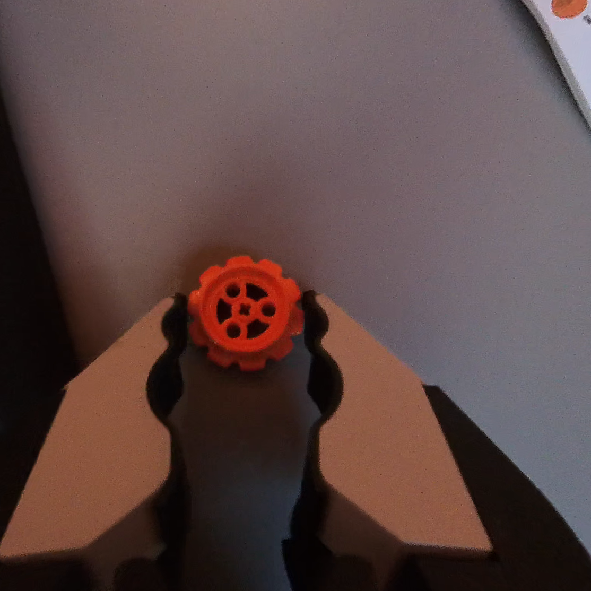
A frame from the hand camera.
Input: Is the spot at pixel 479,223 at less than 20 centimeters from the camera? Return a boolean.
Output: true
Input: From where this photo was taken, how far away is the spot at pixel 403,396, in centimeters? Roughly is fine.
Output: about 9 centimeters
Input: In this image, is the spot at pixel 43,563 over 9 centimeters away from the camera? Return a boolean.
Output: false
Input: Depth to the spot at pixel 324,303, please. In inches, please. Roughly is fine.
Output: about 5 inches
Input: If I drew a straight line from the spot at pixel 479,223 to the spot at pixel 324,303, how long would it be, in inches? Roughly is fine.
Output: about 3 inches
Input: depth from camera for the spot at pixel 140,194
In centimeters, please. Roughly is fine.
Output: about 16 centimeters
